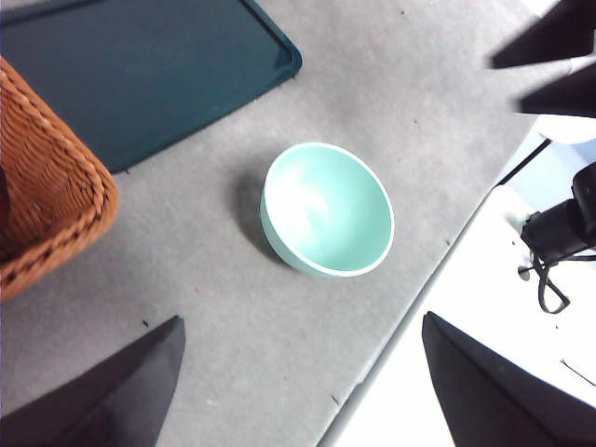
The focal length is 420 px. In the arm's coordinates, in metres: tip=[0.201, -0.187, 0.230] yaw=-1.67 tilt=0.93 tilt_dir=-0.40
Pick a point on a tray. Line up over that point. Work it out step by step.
Tray: pixel (141, 71)
Going straight down, the gripper lands at: (194, 407)
Offset right in the picture ≈ -0.085 m
Offset up in the picture ≈ 0.272 m
Picture right, in the arm's axes = (cos(yaw), sin(yaw)) = (cos(-1.67), sin(-1.67)) = (-0.099, -0.995)
Picture up, in the arm's axes = (-sin(yaw), cos(yaw)) = (0.995, -0.099)
Move = offset right · picture right + offset up · picture up = -0.085 · (-0.099, -0.995) + 0.272 · (0.995, -0.099) = (0.279, 0.058) m
Target = tip + move = (0.201, -0.187) + (0.279, 0.058) = (0.480, -0.129) m
Length of the move = √(0.279² + 0.058²) = 0.285 m
Lined up already (within 0.02 m)? 0.285 ≥ 0.02, so no
